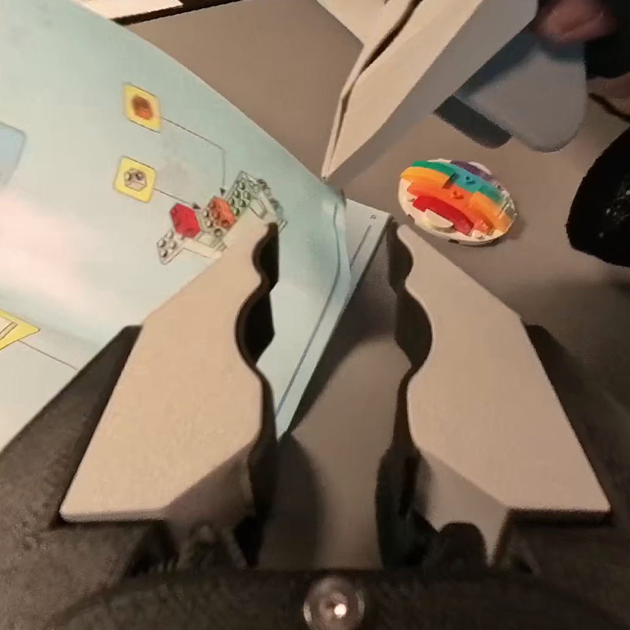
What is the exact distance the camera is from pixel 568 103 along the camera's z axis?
0.13 m

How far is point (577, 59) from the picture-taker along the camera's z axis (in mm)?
124

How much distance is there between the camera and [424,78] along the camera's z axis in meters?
0.11

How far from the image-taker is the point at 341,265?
0.22 meters

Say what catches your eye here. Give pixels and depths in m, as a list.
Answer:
- round rainbow lego build (456, 202): 0.244 m

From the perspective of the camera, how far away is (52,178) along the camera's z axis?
0.662ft

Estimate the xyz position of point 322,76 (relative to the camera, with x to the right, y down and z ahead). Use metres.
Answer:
(0.007, -0.162, 0.313)

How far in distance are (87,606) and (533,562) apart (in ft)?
0.17

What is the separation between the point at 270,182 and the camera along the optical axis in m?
0.19

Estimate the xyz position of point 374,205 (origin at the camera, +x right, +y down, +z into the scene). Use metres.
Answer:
(0.033, -0.059, 0.249)

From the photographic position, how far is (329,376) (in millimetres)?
192

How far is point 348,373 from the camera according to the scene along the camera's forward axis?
19.4 centimetres

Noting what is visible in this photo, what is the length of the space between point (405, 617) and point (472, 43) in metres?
0.11
